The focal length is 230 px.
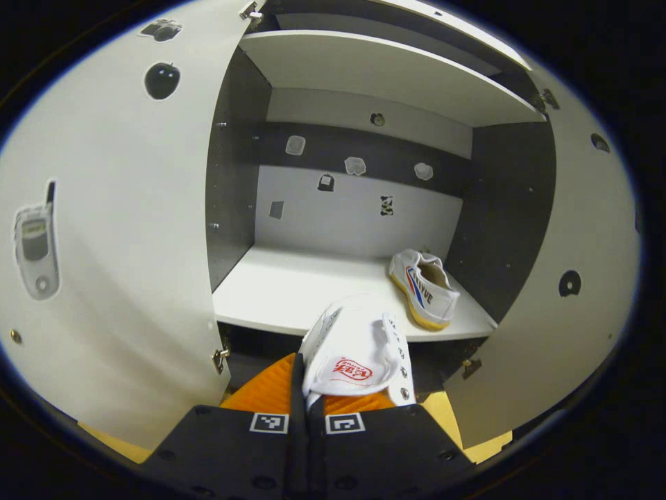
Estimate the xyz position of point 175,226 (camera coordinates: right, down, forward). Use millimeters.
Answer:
(-133, -23, 154)

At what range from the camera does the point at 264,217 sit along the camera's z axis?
0.493 meters

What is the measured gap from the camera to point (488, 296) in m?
0.355

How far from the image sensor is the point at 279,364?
119 millimetres

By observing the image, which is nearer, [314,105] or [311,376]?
[311,376]

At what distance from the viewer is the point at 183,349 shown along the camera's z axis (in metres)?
0.174

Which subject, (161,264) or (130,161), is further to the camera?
(161,264)

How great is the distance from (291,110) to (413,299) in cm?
48.9

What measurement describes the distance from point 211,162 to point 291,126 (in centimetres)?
26.7

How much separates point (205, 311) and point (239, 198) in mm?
235

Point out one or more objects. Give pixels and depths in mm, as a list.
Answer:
- placed shoe [424, 288]: 314 mm
- shelf [287, 296]: 334 mm

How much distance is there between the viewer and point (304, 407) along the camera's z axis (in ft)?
0.260

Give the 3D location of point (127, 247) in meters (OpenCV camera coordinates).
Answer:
(-0.132, -0.002, 0.097)

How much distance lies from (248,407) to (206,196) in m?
0.259

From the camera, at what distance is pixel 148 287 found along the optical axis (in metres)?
0.124

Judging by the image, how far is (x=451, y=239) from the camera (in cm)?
51.9

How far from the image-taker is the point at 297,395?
0.284 feet

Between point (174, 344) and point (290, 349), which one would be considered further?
point (290, 349)
